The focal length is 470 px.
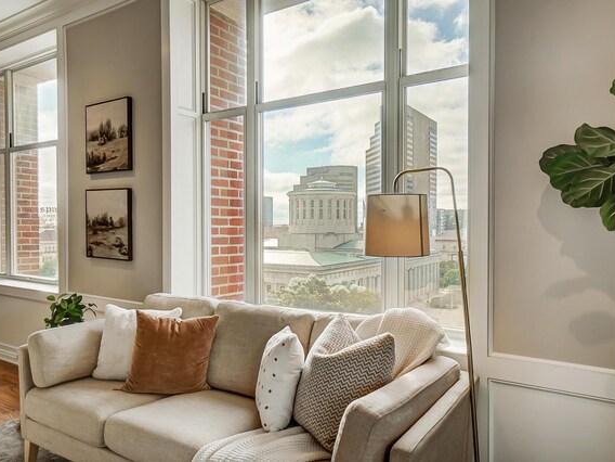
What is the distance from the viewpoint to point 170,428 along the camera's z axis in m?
1.92

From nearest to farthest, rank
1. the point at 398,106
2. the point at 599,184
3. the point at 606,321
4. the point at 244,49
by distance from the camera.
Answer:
the point at 599,184 < the point at 606,321 < the point at 398,106 < the point at 244,49

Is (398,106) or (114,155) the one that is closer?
(398,106)

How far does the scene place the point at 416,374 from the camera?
1777 mm

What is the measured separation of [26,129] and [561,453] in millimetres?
5086

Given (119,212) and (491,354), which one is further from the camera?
(119,212)

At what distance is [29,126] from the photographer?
468cm

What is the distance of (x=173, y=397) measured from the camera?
228cm

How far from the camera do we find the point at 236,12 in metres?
3.20

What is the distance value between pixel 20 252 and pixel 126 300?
2107mm

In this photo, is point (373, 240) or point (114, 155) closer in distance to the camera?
point (373, 240)

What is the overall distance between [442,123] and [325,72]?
822mm

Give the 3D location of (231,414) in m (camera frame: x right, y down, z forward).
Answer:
(-0.33, 0.80, 2.07)

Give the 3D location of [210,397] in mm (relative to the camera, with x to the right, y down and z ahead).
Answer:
(-464, 796, 2280)

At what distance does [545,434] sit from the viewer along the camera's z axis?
1.91 metres

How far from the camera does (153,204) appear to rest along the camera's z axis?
328 cm

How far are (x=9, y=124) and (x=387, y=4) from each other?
416cm

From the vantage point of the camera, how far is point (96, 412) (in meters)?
2.14

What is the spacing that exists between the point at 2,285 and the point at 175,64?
2790mm

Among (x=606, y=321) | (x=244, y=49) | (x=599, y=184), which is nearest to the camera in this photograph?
(x=599, y=184)

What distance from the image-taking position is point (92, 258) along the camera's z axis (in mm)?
3656

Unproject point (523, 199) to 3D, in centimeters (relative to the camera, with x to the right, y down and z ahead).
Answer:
(90, -13, 196)

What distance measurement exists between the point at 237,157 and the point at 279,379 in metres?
1.75
